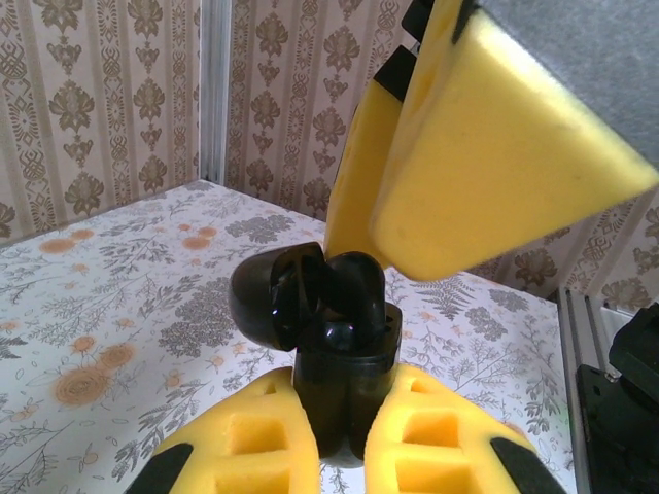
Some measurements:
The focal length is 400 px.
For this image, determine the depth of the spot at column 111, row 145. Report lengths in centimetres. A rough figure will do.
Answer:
66 centimetres
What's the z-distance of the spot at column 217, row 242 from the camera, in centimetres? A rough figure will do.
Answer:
63 centimetres
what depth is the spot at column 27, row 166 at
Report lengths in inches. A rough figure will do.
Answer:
22 inches
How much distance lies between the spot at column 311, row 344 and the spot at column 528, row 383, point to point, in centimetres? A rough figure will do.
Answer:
47 centimetres
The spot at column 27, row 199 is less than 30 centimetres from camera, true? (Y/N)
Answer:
N
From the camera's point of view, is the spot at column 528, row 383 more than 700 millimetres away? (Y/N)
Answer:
N
